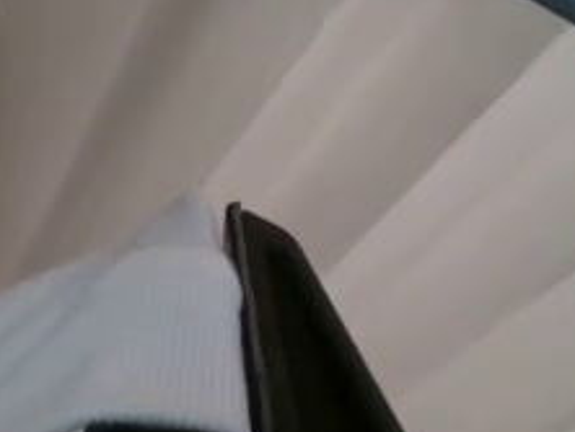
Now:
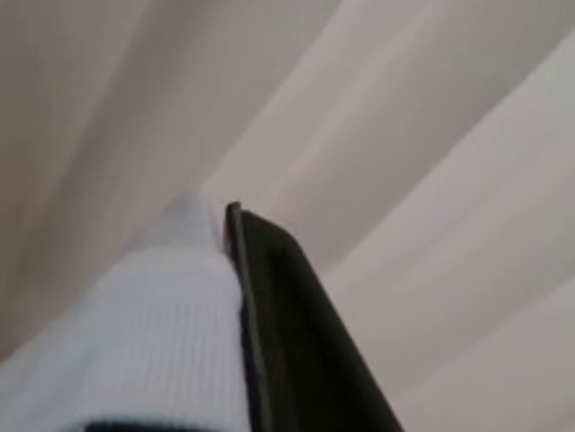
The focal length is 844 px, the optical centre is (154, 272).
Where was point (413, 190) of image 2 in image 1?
[400, 202]
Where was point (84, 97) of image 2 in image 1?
[76, 114]
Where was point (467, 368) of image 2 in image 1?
[457, 378]
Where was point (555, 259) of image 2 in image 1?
[540, 269]
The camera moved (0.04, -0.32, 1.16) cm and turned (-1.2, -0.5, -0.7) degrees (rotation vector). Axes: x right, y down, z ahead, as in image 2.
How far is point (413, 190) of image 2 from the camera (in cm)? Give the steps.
Match in image 1: (400, 202)
Lens distortion: small
Corrected for the turn = (400, 202) rotated by (1.2, 0.5, 0.7) degrees = (409, 187)
Disparity in x = 409 - 413 = -4 px, too small to triangulate
Estimated depth ≈ 77.2 cm
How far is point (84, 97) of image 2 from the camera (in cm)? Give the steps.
Match in image 1: (76, 114)
Lens distortion: small
Corrected for the turn = (76, 114) rotated by (1.2, 0.5, 0.7) degrees = (85, 95)
Disparity in y = 95 - 97 = -2 px, too small to triangulate
Estimated depth ≈ 79.0 cm
